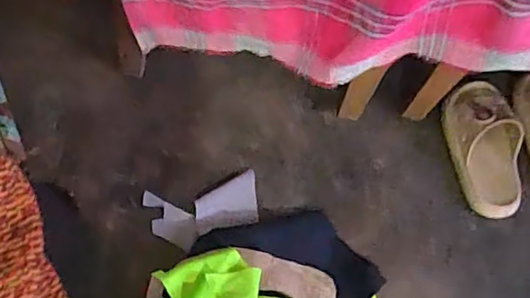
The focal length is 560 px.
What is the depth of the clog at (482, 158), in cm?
86.0
